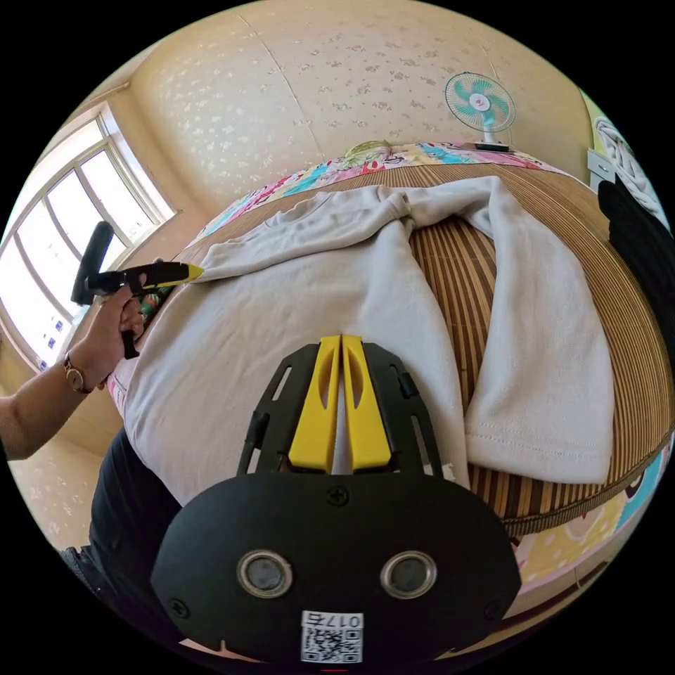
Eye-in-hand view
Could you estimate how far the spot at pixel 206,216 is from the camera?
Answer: about 1611 mm
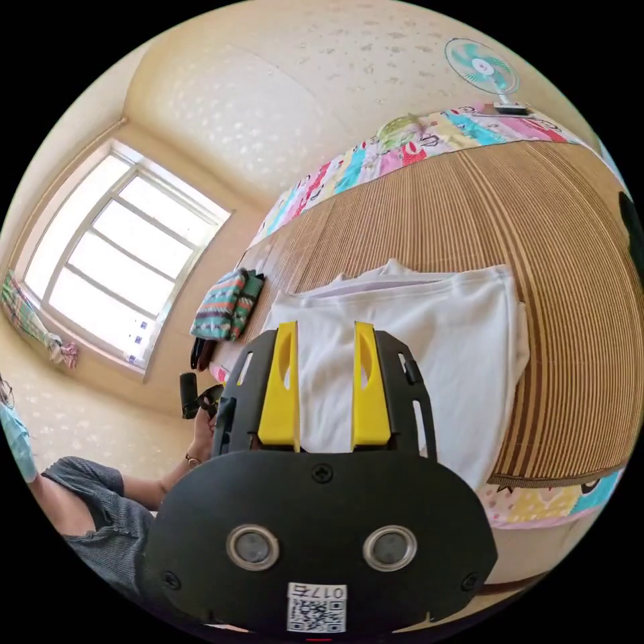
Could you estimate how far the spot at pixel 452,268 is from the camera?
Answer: about 284 mm
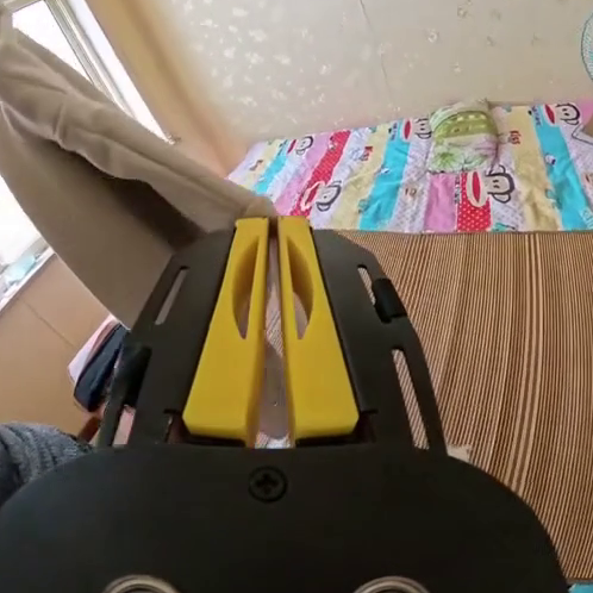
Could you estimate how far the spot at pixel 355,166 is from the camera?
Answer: about 1556 mm
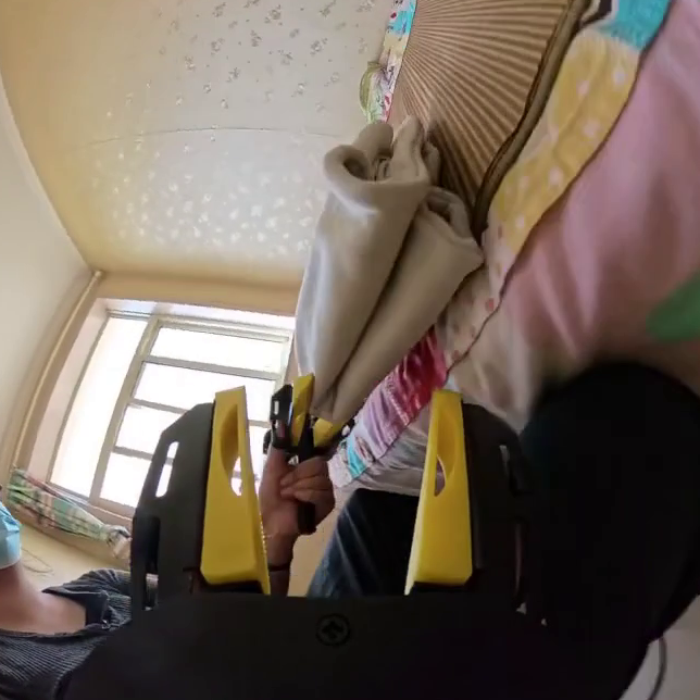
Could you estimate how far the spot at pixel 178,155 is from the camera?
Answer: about 1708 mm
